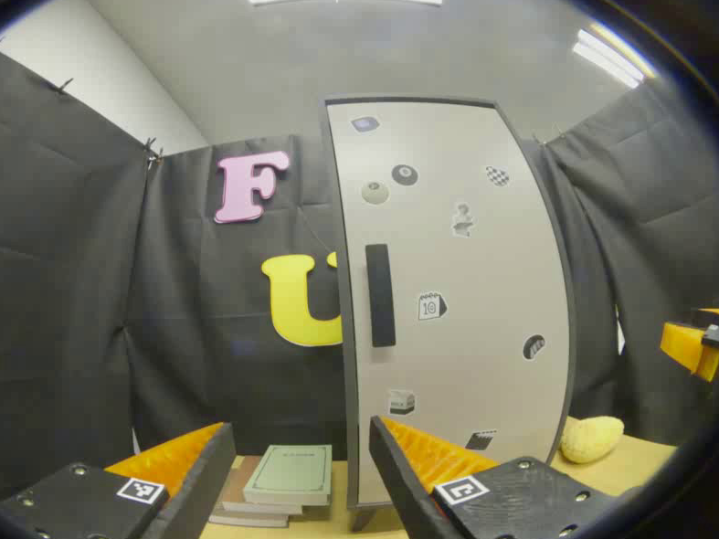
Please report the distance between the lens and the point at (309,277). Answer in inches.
37.5 in
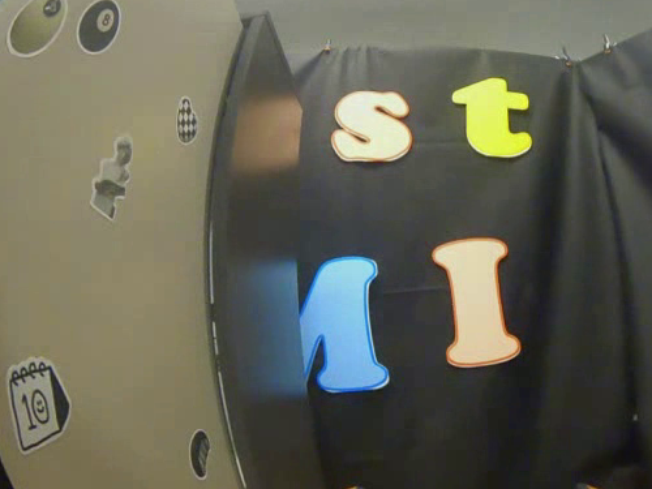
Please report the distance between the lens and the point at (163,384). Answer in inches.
10.8 in
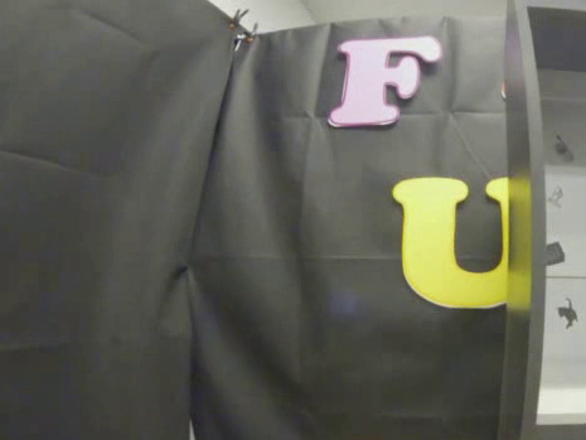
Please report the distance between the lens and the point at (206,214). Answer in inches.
44.6 in
